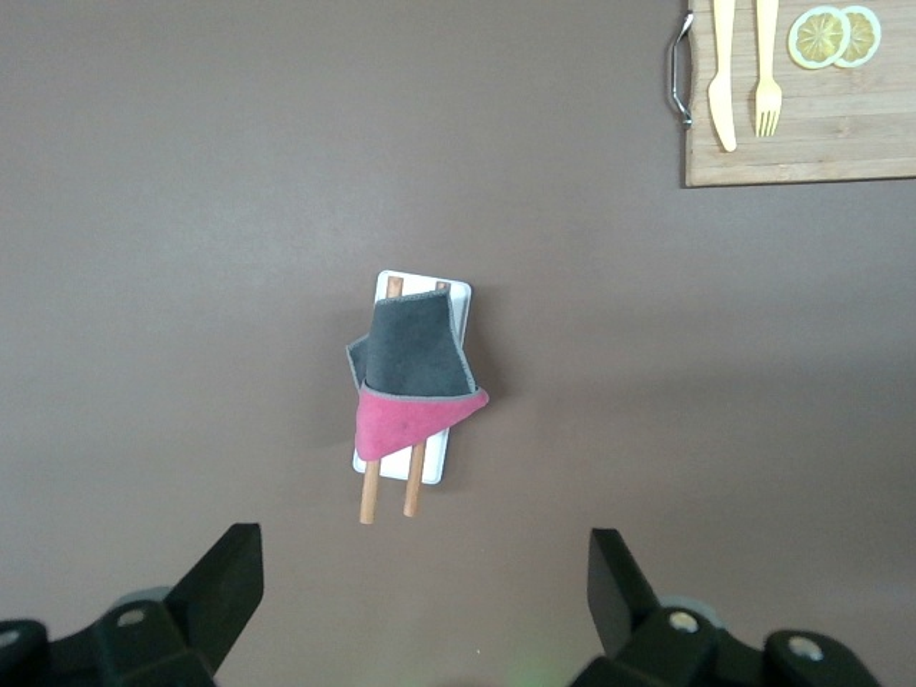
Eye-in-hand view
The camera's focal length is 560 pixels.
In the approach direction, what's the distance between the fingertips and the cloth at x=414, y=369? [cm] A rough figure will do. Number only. 36
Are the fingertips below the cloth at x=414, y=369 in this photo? yes
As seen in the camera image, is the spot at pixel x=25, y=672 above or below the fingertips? below
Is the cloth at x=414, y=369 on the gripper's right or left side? left
